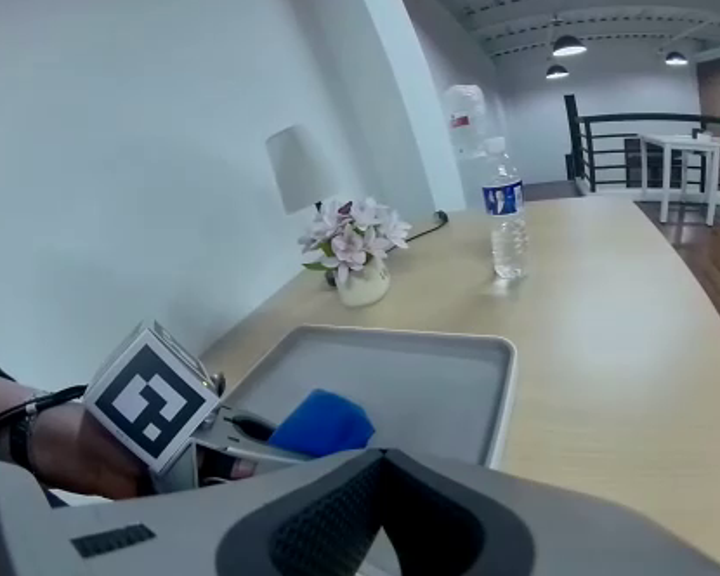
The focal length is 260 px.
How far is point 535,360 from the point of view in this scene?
257 millimetres

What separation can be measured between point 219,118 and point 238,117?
0.07 metres

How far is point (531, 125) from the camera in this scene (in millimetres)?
3943

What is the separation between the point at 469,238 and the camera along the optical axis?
2.092 feet

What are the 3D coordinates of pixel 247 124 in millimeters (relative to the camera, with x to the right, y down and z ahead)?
(-378, -547, 790)

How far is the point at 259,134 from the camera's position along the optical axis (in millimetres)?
827

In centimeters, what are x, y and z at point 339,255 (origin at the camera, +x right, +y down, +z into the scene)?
(-3.6, -5.5, 45.3)

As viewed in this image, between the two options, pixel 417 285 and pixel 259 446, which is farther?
pixel 417 285

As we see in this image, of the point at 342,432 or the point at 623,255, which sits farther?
the point at 623,255

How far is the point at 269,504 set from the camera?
0.06 m

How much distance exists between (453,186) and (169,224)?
143.7 cm

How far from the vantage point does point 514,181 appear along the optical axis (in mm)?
340

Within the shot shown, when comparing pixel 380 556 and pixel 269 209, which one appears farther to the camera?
pixel 269 209

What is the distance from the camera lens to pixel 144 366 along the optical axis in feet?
0.44

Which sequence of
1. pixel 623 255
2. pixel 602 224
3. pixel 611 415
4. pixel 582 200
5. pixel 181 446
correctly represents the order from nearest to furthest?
pixel 181 446
pixel 611 415
pixel 623 255
pixel 602 224
pixel 582 200

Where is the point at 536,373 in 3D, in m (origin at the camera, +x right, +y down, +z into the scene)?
(0.195, 0.091, 0.240)

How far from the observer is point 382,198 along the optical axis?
1.36 meters

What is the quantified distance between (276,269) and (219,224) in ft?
0.76

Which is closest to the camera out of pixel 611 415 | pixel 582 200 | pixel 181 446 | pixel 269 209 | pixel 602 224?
pixel 181 446

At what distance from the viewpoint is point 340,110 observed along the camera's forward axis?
1.13 metres

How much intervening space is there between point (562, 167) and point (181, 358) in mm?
5922

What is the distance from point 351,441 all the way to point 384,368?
0.13 meters

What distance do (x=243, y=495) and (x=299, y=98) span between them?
48.24 inches
